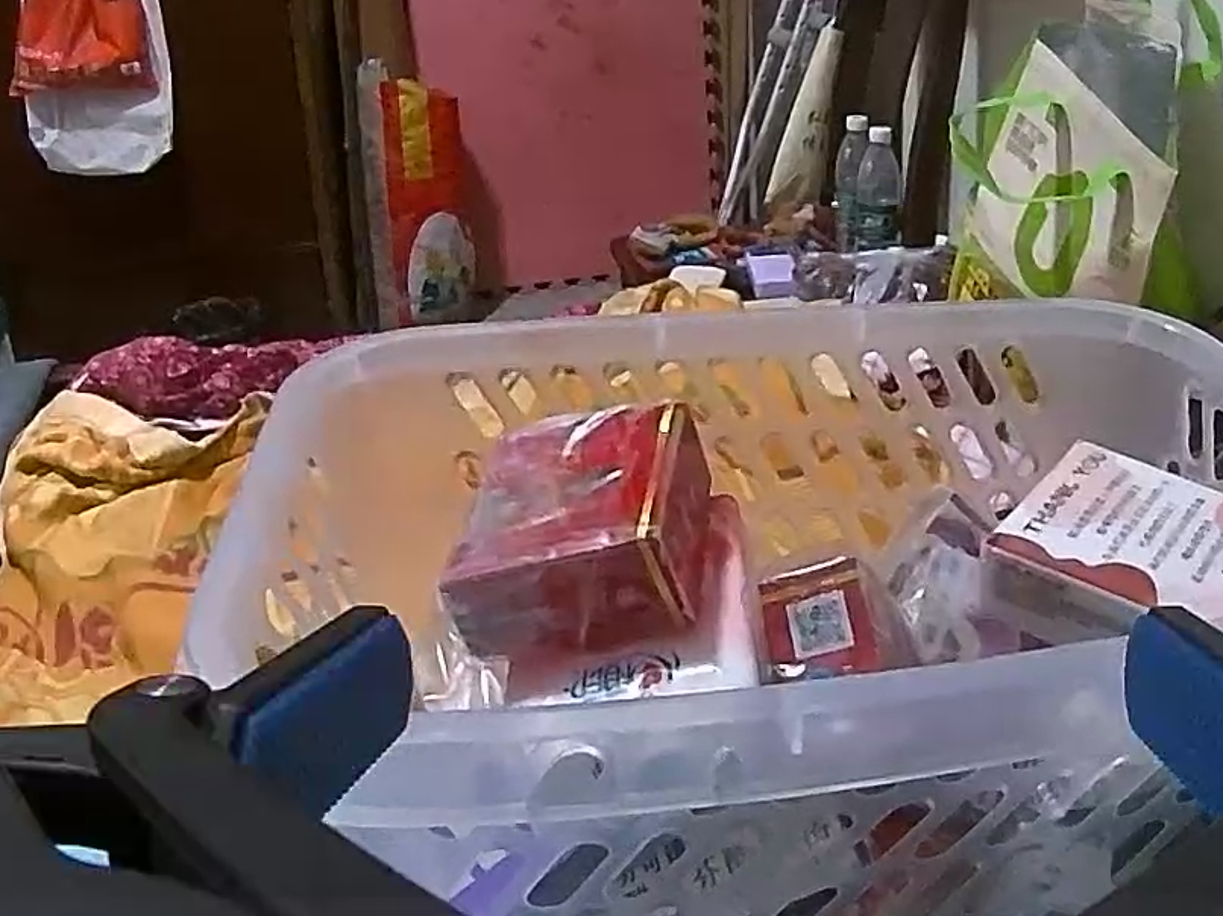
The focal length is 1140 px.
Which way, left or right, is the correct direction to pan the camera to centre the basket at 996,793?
right
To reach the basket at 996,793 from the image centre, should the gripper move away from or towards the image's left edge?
away from
